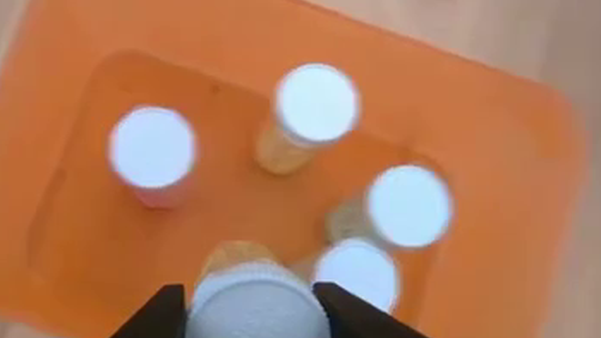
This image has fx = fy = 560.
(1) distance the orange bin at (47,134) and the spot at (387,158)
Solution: It comes to 0.15 m.
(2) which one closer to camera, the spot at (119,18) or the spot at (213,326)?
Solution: The spot at (213,326), by the look of it.
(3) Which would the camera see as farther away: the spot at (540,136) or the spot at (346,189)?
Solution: The spot at (346,189).
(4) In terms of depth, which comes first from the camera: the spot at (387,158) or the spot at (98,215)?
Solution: It looks like the spot at (98,215) is nearer.
